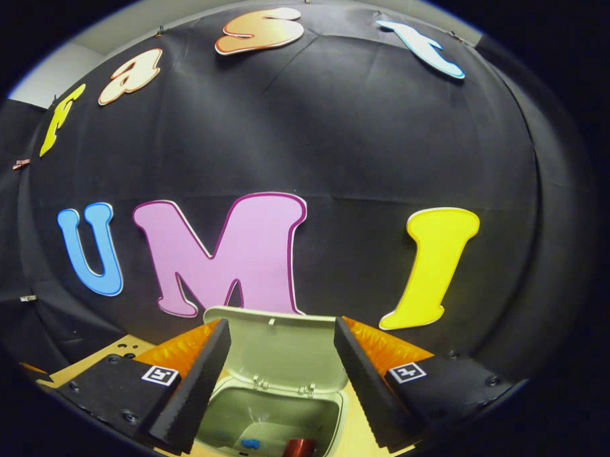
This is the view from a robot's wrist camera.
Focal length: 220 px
* **deeper object, the raised lid at (279, 351) vs the black cloth wall at (373, 150):** black cloth wall
* **proximity winner the spot at (174, 326) vs the spot at (319, 143):** spot at (319, 143)
* **depth to the spot at (134, 210) (millimeters):** 326
* **depth reading for the spot at (451, 268) (millimeters):** 327
* **the spot at (232, 187) depth (from camera) (millimeters):** 318
